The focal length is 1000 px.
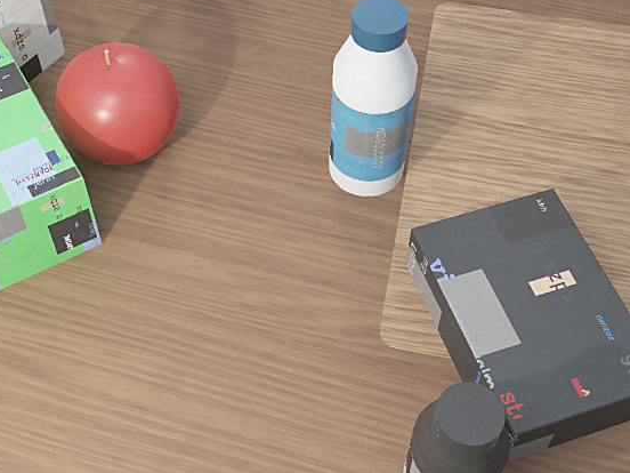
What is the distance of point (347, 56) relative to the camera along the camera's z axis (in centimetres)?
54.3

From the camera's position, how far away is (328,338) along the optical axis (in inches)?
22.06

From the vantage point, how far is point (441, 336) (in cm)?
56.0

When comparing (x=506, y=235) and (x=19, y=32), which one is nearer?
(x=506, y=235)

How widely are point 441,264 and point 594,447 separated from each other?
0.409 feet

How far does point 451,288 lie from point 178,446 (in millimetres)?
167

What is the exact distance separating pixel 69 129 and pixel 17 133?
3.9 cm

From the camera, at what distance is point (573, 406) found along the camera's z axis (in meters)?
0.499

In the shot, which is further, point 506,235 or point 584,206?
point 584,206

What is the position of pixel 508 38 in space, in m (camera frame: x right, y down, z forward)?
(0.135, -0.138, 0.698)

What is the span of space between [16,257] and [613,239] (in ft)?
1.152

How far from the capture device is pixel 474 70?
26.78 inches

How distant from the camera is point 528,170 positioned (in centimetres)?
63.1

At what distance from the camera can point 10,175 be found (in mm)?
541

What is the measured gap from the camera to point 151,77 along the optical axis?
587 mm

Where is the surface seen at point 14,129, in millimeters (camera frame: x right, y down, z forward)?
(-170, -60, 560)
